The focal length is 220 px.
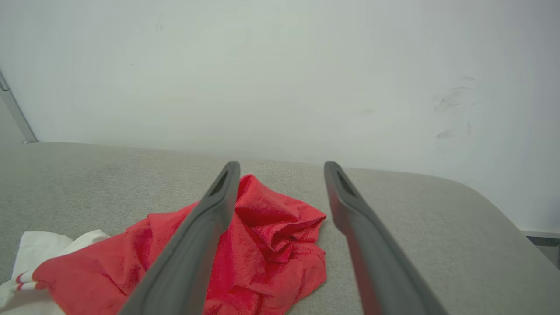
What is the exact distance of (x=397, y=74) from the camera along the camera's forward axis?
49.7cm

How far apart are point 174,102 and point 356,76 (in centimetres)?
50.0

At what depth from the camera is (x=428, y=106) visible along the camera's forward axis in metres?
0.52

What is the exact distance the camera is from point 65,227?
0.864 feet

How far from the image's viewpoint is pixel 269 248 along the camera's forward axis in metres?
0.21

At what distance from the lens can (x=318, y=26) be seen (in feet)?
1.56

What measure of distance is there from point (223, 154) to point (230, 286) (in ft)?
1.70

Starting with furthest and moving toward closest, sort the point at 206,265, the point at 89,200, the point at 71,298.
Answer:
the point at 89,200 > the point at 71,298 > the point at 206,265

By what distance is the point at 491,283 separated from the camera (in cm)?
21.9

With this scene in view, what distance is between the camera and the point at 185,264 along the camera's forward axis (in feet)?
0.20

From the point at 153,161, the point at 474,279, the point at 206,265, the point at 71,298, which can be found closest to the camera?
the point at 206,265

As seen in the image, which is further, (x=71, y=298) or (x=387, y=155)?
(x=387, y=155)

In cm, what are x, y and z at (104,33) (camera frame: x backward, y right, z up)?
(-55.1, -46.8, 32.8)

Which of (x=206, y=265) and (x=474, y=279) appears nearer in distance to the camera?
(x=206, y=265)

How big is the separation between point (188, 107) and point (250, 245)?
529 mm

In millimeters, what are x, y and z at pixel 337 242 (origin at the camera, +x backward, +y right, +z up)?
(-259, 71, -106)

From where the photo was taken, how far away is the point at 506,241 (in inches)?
10.87

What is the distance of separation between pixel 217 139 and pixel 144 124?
0.24 m

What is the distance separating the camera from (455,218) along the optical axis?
30.7 cm

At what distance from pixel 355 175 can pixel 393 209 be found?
0.10 metres

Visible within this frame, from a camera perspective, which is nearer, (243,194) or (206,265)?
(206,265)

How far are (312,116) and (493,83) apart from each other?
42.6 centimetres

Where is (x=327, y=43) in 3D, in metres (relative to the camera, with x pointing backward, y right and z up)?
(-0.490, 0.111, 0.258)
